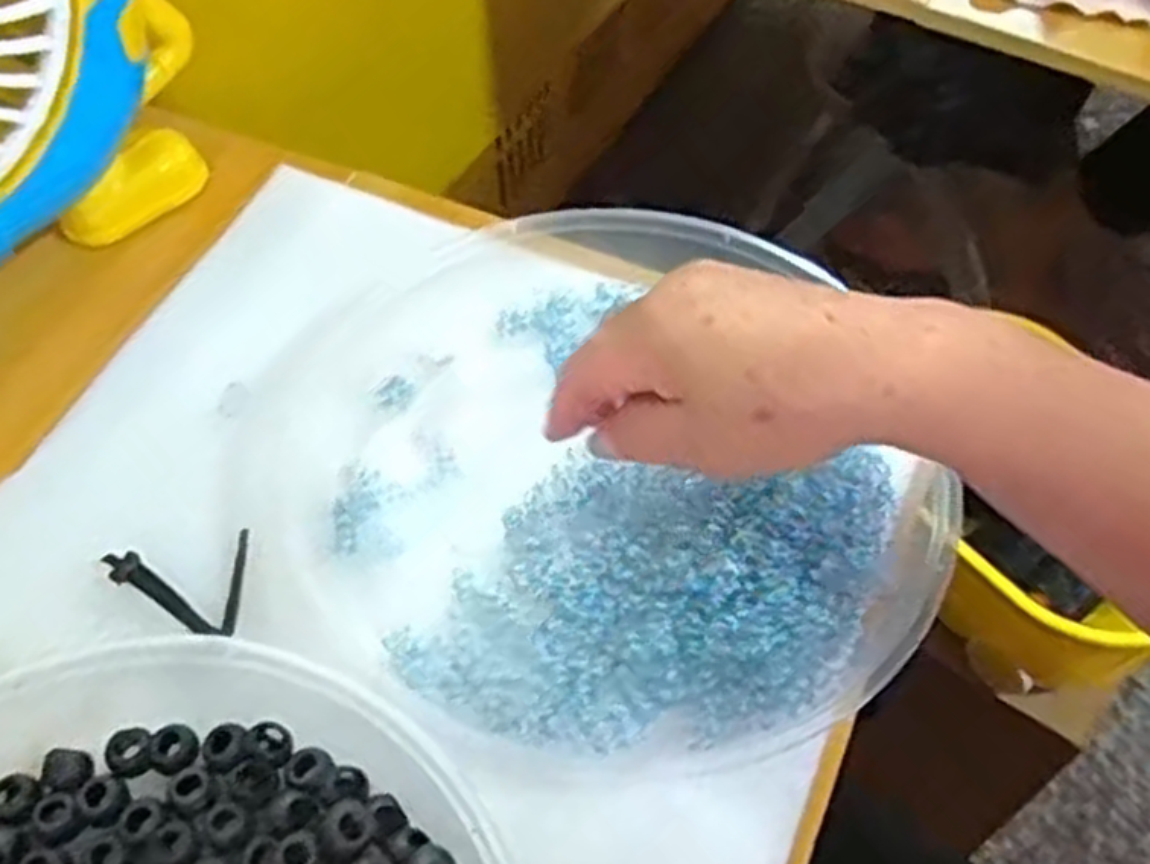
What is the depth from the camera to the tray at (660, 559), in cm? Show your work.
Edges: (279, 485), (959, 489)
True size across the line of sight ≈ 26.1 cm
Size in pixels = sqrt((959 - 279)^2 + (489 - 485)^2) = 680 px
Focal length ≈ 1080 px
Depth = focal length * true size / size in pixels = 1080 * 26.1 / 680 = 41.5 cm
